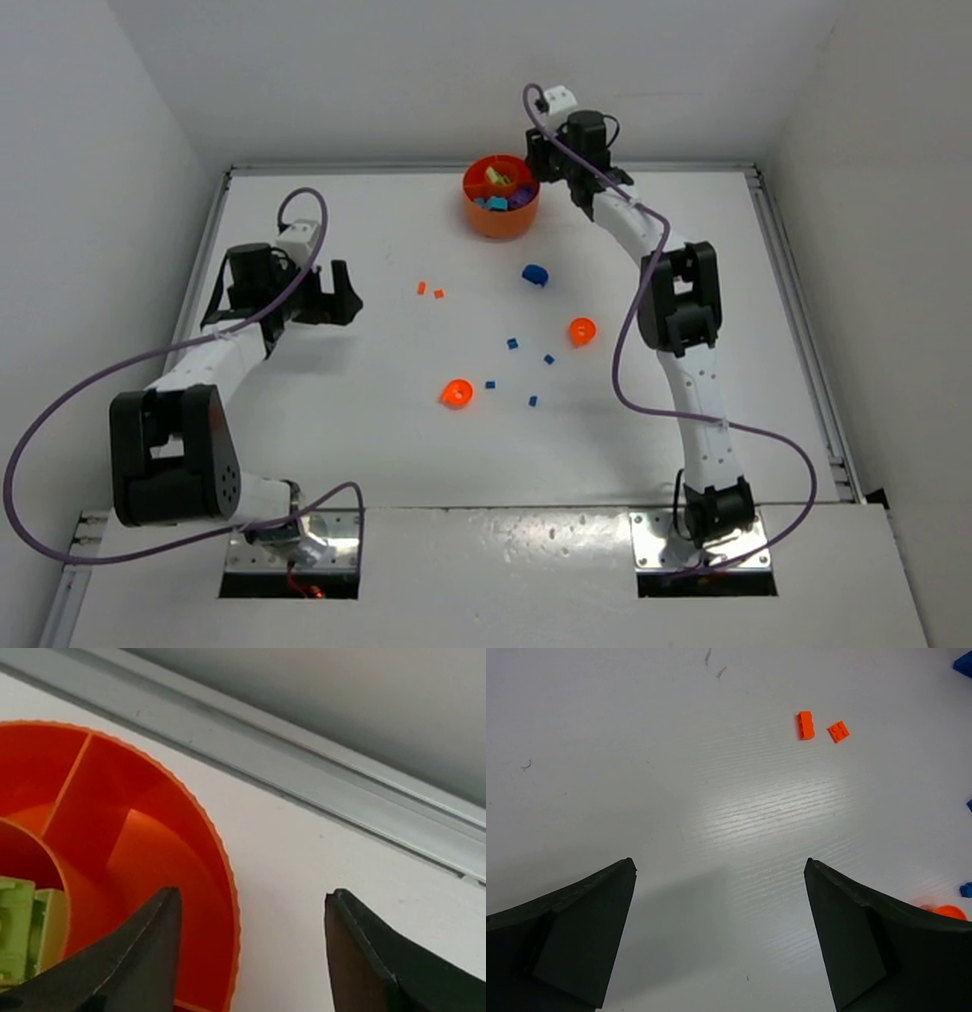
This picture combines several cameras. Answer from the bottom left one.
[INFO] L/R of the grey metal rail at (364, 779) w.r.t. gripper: right
